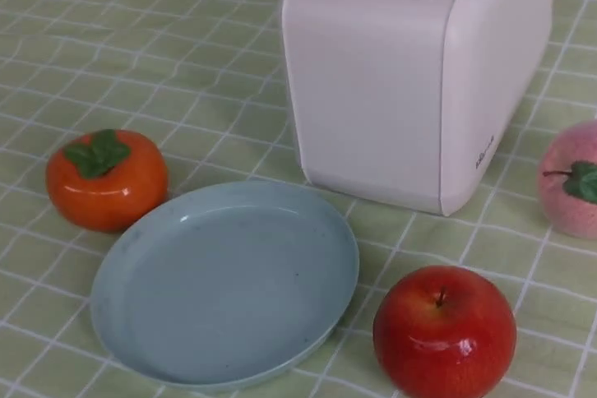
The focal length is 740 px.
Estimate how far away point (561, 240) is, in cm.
51.5
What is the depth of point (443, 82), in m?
0.423
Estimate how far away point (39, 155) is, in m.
0.670
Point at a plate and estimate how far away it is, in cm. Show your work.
Pixel: (229, 273)
Endpoints: (92, 322), (357, 252)
Span in pixels = √((357 − 92)² + (322 − 252)²) = 274 px
Physical span ≈ 18.7 cm
Distance from the camera = focal length × physical span / span in pixels = 740 × 18.7 / 274 = 50.5 cm
